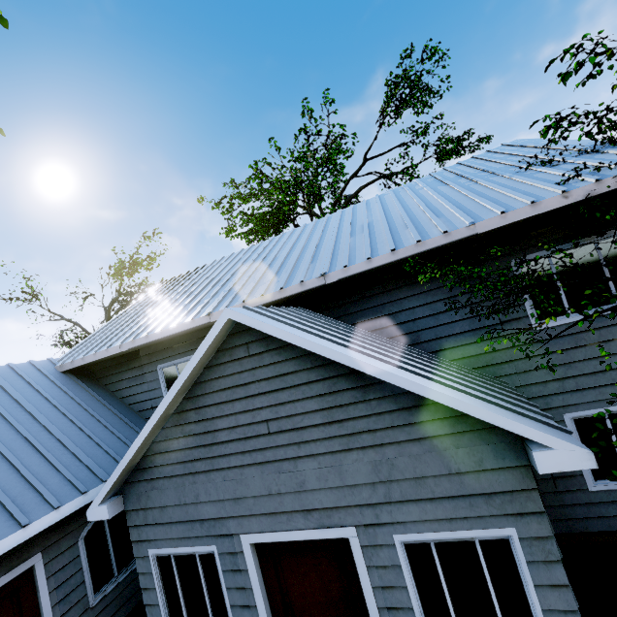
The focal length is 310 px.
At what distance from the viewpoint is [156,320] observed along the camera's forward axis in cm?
903

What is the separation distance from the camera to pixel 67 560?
6.03 m

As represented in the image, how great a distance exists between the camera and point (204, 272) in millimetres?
12729

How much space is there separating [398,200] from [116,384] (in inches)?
403

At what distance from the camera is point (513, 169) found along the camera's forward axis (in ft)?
24.9

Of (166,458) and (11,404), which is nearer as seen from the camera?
(166,458)

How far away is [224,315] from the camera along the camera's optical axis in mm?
4269

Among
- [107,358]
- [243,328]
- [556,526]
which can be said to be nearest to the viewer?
[243,328]

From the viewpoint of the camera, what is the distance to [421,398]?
374 centimetres

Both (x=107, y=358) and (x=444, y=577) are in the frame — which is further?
(x=107, y=358)

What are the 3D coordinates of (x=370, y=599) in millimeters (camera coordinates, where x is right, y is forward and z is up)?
(769, 3883, -3637)

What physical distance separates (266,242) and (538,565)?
11.5 metres

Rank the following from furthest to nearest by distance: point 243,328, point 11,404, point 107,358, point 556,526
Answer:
1. point 107,358
2. point 11,404
3. point 556,526
4. point 243,328

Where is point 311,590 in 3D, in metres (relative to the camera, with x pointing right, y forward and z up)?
(0.04, 4.26, -3.87)

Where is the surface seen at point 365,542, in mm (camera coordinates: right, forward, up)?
(714, 3917, -2957)

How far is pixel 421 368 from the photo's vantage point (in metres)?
4.30

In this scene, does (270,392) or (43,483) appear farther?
(43,483)

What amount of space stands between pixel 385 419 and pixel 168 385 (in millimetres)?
6932

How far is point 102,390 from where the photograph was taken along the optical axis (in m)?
9.24

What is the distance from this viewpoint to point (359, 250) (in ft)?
23.0

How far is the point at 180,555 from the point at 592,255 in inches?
333

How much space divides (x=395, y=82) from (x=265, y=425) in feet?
82.3

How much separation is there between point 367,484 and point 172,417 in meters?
3.11
